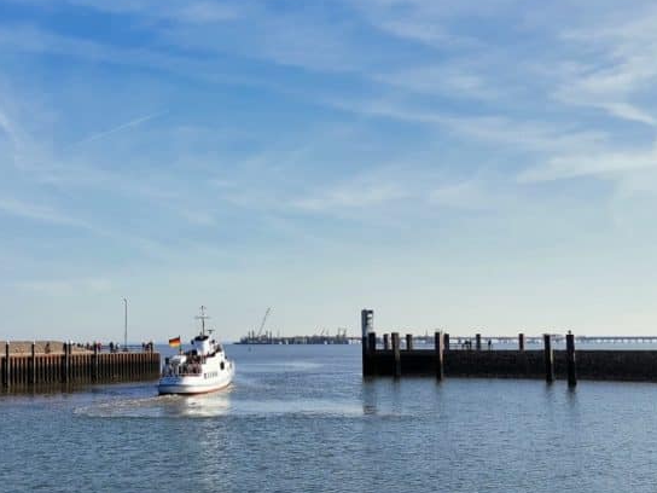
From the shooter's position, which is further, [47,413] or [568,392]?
[568,392]

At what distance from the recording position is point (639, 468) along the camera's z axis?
35927 mm

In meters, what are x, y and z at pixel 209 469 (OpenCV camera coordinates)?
(-5.01, 9.37, 34.39)

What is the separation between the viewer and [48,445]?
41010 mm

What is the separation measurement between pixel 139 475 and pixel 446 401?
40.1m

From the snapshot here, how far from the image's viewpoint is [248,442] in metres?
43.7

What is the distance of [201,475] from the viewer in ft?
108

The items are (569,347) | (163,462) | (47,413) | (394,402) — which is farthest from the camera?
(569,347)

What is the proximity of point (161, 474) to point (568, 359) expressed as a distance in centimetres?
5644

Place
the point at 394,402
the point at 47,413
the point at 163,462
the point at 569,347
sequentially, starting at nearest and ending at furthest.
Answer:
1. the point at 163,462
2. the point at 47,413
3. the point at 394,402
4. the point at 569,347

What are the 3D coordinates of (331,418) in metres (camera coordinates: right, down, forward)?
(0.11, 11.78, 56.95)

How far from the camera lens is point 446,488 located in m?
30.6

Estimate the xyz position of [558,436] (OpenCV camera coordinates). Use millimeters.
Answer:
(12140, 10216, 46147)

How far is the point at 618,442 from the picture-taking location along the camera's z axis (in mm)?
43856

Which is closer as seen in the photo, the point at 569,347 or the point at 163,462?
the point at 163,462

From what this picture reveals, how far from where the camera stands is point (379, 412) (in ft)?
198

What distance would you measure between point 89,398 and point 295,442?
123 ft

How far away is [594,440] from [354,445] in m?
12.6

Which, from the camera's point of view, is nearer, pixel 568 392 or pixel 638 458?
pixel 638 458

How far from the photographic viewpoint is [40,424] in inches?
2004

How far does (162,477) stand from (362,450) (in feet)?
38.7

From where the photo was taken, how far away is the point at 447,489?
3036 centimetres

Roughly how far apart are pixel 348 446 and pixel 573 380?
148 feet
